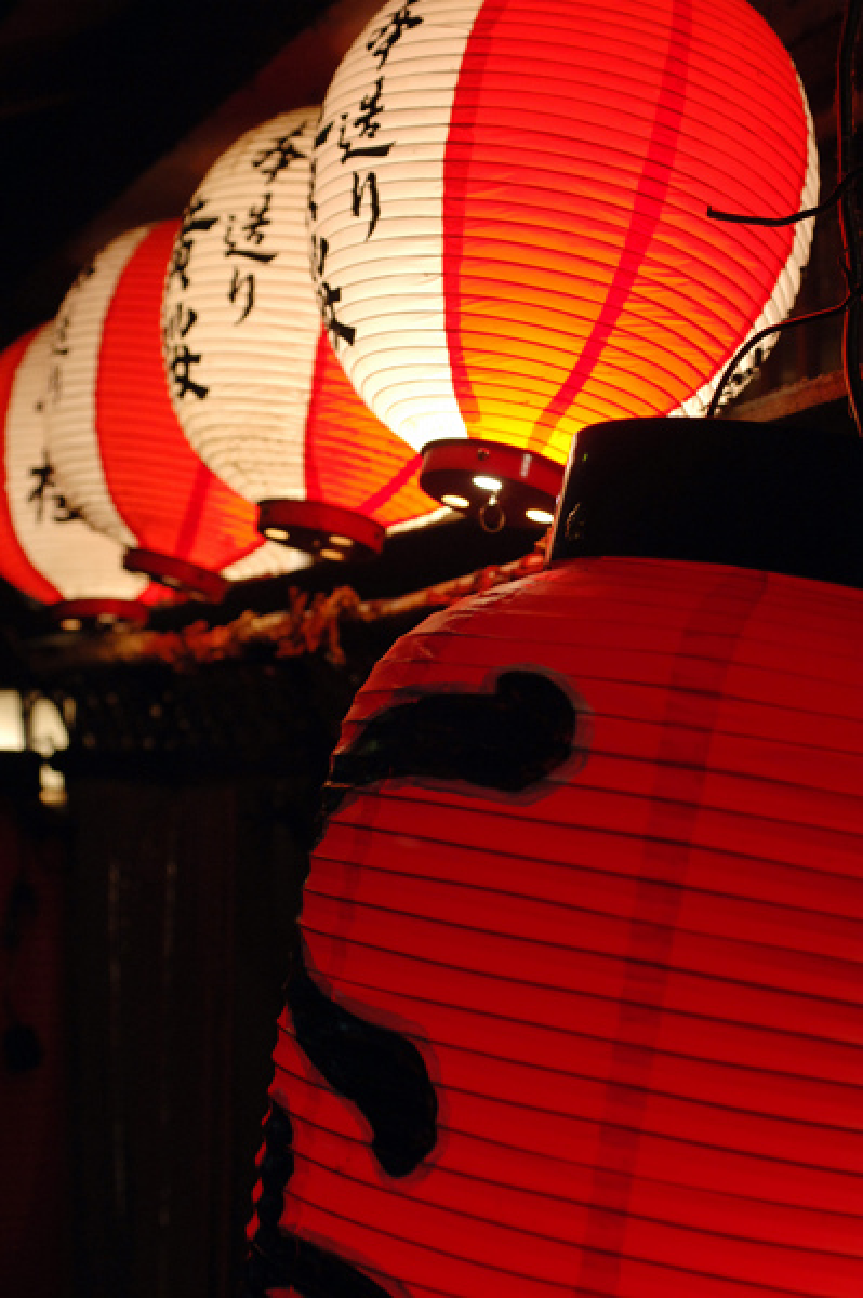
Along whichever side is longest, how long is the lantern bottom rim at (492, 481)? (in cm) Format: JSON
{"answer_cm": 8.6}
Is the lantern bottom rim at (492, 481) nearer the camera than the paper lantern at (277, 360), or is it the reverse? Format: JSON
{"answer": "lantern bottom rim"}
